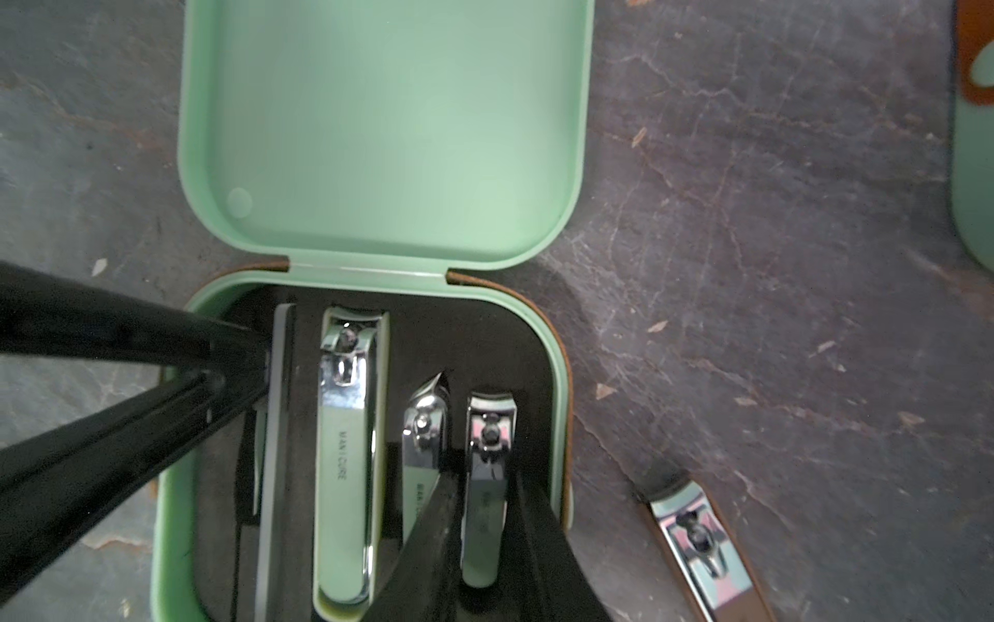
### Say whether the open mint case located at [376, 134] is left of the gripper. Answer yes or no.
Yes

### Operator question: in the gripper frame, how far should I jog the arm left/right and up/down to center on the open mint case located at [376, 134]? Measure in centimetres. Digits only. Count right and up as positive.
[-3.6, 8.3]

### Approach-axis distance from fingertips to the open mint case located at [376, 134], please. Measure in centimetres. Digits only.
5.5

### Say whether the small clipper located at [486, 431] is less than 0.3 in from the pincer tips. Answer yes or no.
No

